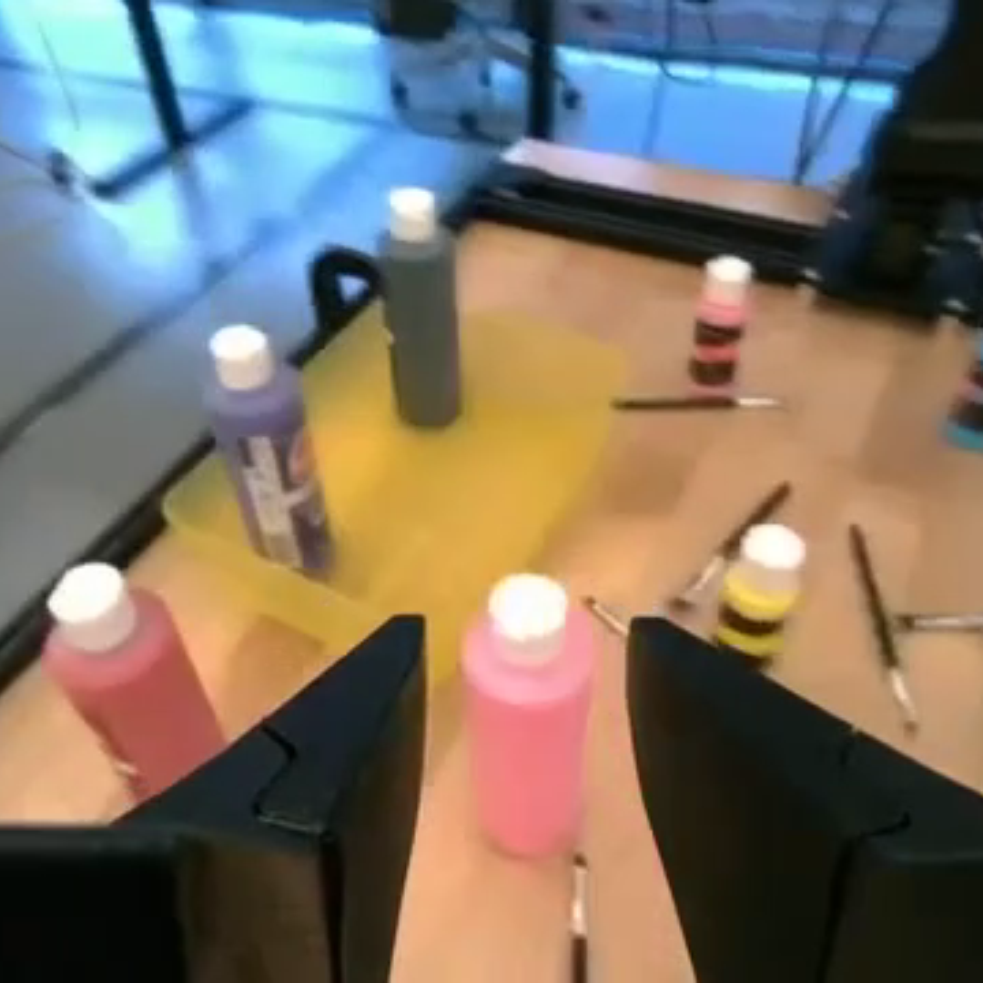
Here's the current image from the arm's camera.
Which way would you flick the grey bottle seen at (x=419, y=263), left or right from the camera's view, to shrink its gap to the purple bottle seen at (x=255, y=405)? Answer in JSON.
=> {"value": "left"}
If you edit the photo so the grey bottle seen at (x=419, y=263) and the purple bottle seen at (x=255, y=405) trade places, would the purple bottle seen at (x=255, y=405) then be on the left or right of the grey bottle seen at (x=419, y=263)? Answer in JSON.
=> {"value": "right"}
